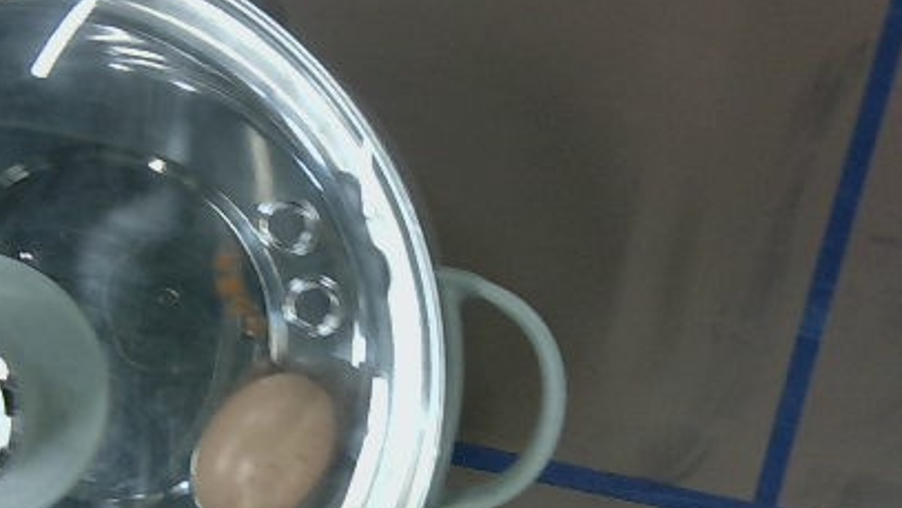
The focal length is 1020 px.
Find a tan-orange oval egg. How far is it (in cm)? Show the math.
Position in the image: (262, 453)
Edges: (216, 413), (311, 489)
Size in the image = √((311 − 216)² + (489 − 413)²) = 122 px
Actual size ≈ 4.0 cm
Distance from the camera = focal length × actual size ÷ size in the image = 1020 × 4.0 ÷ 122 = 33.4 cm
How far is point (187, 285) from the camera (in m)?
0.349
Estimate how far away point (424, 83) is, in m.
0.394
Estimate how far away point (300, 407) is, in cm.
32.3
